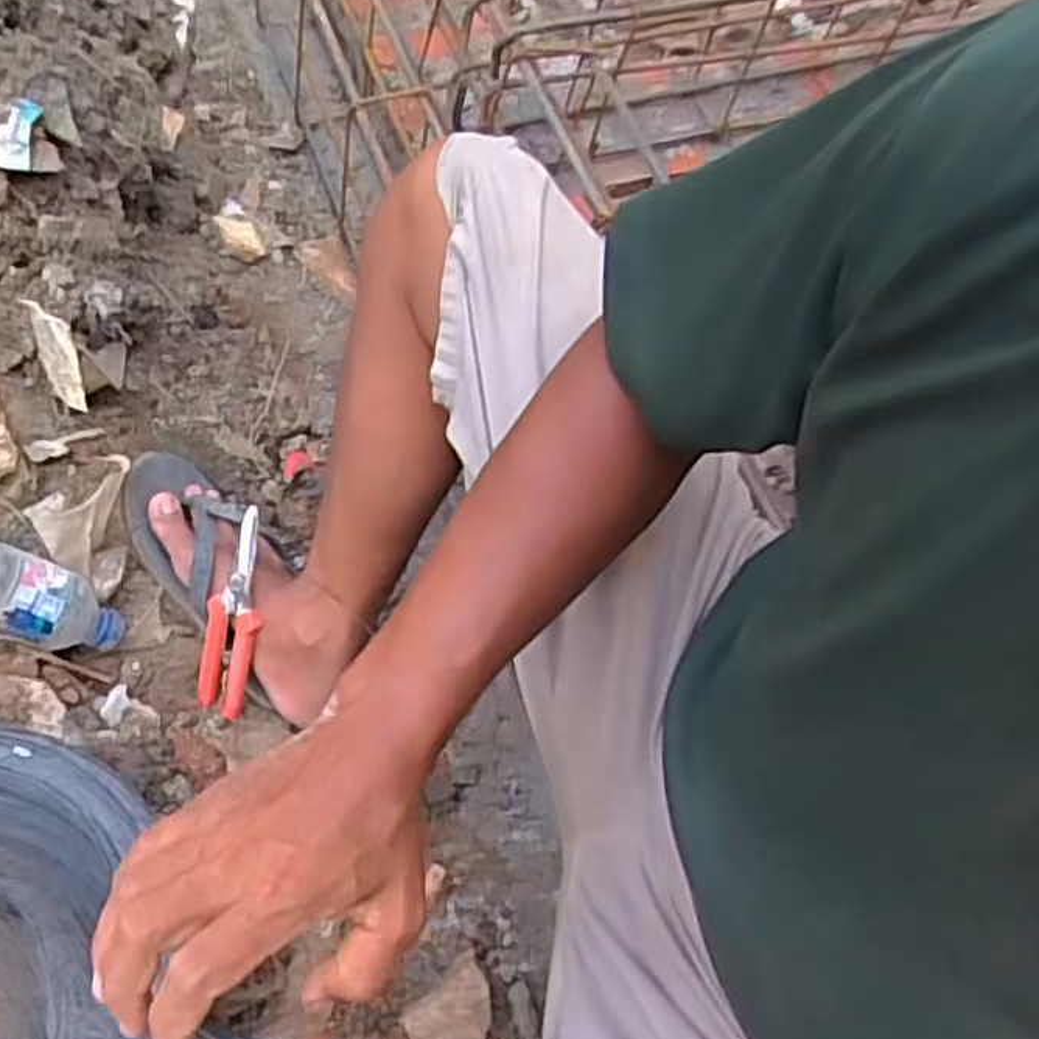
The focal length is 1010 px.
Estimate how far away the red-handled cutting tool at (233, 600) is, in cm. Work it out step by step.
Edge pixels: (251, 504), (224, 719)
Real span across the view ≈ 17.9 cm
Span in the image = √((251 − 224)² + (719 − 504)²) = 217 px
Distance = focal length × real span ÷ span in the image = 1010 × 17.9 ÷ 217 = 83.3 cm
